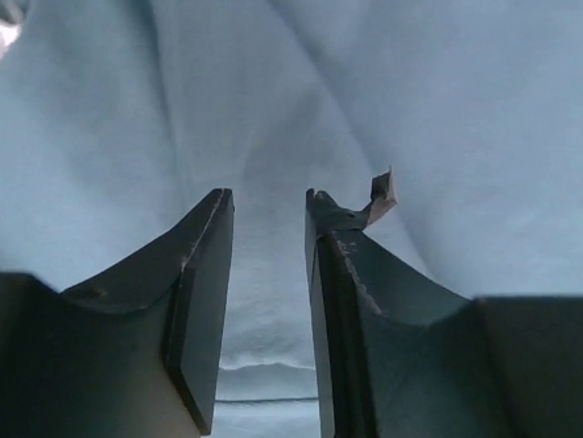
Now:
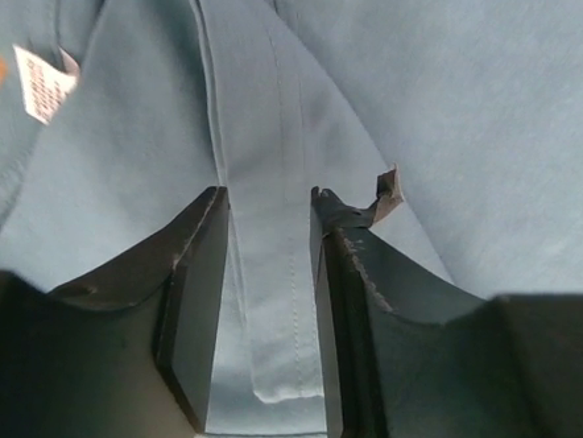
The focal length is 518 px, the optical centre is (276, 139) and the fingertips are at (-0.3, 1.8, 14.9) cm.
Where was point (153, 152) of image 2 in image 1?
[105, 111]
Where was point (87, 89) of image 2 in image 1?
[32, 41]
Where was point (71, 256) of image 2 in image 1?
[25, 219]
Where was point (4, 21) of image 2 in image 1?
out of view
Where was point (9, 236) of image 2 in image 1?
out of view
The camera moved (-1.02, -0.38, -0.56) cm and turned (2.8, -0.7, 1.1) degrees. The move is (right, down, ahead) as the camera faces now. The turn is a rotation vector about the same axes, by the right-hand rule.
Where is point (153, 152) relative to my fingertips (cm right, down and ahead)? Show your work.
In image 1: (105, 111)
Lens distortion: small
With the camera's turn undone = (105, 111) rotated by (-2.8, 0.7, -1.1) degrees = (112, 140)
Shift in x = 112 − 153 = -41 px
Pixels from centre = 112 − 276 = -164 px
Depth = (focal length × move right − pixels from centre × move ahead) / shift = (518 × (-1.02) − (-164) × (-0.56)) / (-41) = (-528.36 − 91.84) / (-41) = -620.2 / (-41) = 15.1 cm
Right of the camera = (x − centre x) × depth / focal length = (153 − 276) × 15.1 / 518 = -3.6 cm
Down from the camera = (y − centre y) × depth / focal length = (152 − 139) × 15.1 / 518 = 0.4 cm
Offset = (right, down, depth) − fingertips = (-3.6, 0.4, 15.1) − (-0.3, 1.8, 14.9) = (-3.3, -1.4, 0.2) cm
If I closed now, would that point be between the fingertips? maybe
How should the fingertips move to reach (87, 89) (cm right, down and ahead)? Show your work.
In image 1: (32, 41)
Lens distortion: small
With the camera's turn undone = (32, 41) rotated by (-2.8, 0.7, -1.1) degrees = (40, 72)
Shift in x = 40 − 87 = -47 px
Pixels from centre = 40 − 276 = -236 px
Depth = (focal length × move right − pixels from centre × move ahead) / shift = (518 × (-1.02) − (-236) × (-0.56)) / (-47) = (-528.36 − 132.16) / (-47) = -660.52 / (-47) = 14.1 cm
Right of the camera = (x − centre x) × depth / focal length = (87 − 276) × 14.1 / 518 = -5.1 cm
Down from the camera = (y − centre y) × depth / focal length = (89 − 139) × 14.1 / 518 = -1.4 cm
Offset = (right, down, depth) − fingertips = (-5.1, -1.4, 14.1) − (-0.3, 1.8, 14.9) = (-4.8, -3.2, -0.8) cm
If I closed now, would that point be between the fingertips? no
